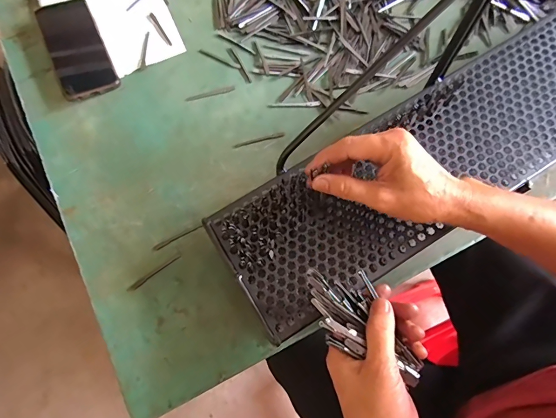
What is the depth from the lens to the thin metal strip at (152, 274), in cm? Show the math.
Edge pixels: (127, 291), (179, 254)
True size across the line of sight: about 7.5 cm
Apparent size = sqrt((179 - 127)^2 + (291 - 254)^2) = 64 px
Focal length: about 360 px
Depth = focal length * true size / apparent size = 360 * 7.5 / 64 = 42.2 cm
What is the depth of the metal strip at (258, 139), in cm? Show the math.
Edge pixels: (232, 147), (284, 133)
True size across the line of sight: about 7.0 cm
Apparent size = sqrt((284 - 232)^2 + (147 - 133)^2) = 54 px
Depth = focal length * true size / apparent size = 360 * 7.0 / 54 = 46.7 cm
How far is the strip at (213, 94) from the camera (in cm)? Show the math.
Edge pixels: (185, 100), (235, 87)
True size across the line of sight: about 7.1 cm
Apparent size = sqrt((235 - 185)^2 + (100 - 87)^2) = 52 px
Depth = focal length * true size / apparent size = 360 * 7.1 / 52 = 49.2 cm
